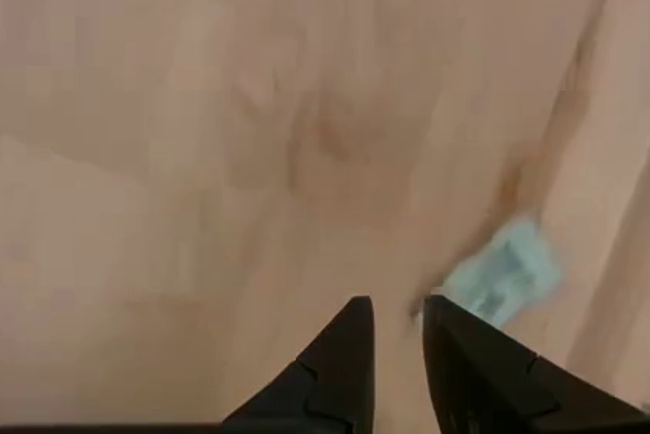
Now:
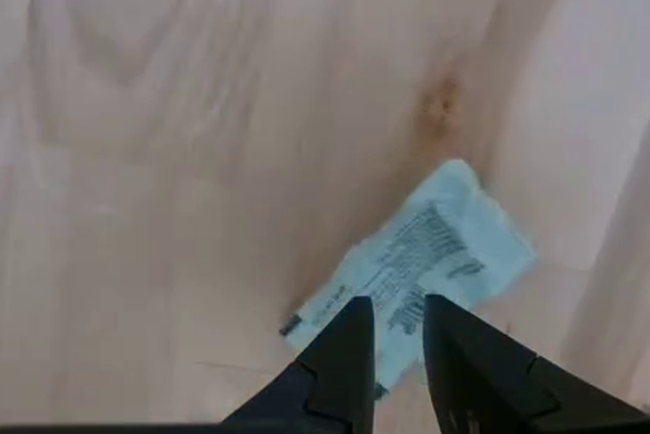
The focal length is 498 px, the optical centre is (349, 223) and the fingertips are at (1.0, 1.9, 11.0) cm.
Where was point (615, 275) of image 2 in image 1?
[610, 290]
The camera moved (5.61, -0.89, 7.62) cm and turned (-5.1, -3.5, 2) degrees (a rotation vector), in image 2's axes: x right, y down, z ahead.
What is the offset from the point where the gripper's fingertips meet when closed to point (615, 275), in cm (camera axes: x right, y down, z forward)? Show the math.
In image 1: (610, 290)
Lens distortion: small
Corrected for the turn = (610, 290) rotated by (5.1, 3.5, -2) degrees = (649, 237)
Disparity in y = 237 - 275 = -38 px
Pixels from centre = 237 - 223 = 14 px
Depth = (focal length * move down - pixels from centre * move ahead) / disparity = (498 * (-0.89) - 14 * 7.62) / (-38) = (-443.22 - 106.68) / (-38) = -549.9 / (-38) = 14.5 cm
Right of the camera = (x - centre x) * depth / focal length = (615 - 349) * 14.5 / 498 = 7.7 cm
Down from the camera = (y - centre y) * depth / focal length = (275 - 223) * 14.5 / 498 = 1.5 cm
From the fingertips = (right, down, depth) - fingertips = (7.7, 1.5, 14.5) - (1.0, 1.9, 11.0) = (6.7, -0.4, 3.5) cm
Would closing now pinch that exact spot? no
